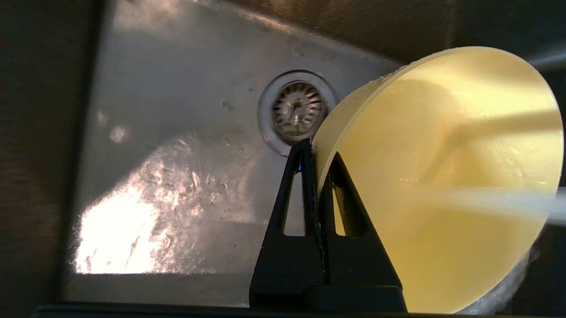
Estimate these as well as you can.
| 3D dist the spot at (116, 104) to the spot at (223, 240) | 19.5 cm |
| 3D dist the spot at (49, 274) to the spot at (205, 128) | 21.4 cm |
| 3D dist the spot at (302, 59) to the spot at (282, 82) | 3.9 cm |
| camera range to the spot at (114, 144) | 30.0 cm |
